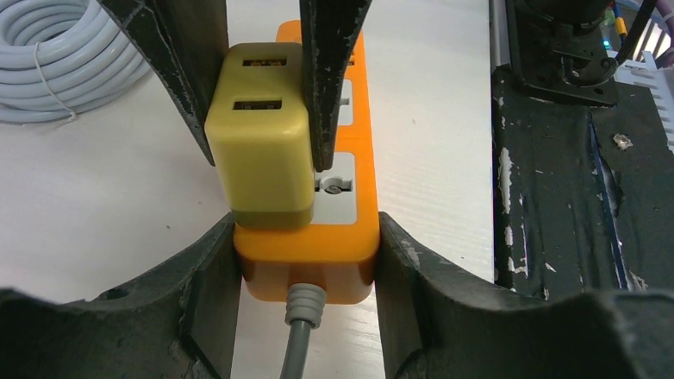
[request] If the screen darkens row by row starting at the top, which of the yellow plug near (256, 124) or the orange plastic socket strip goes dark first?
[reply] the yellow plug
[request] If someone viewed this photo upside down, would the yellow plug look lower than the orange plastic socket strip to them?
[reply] yes
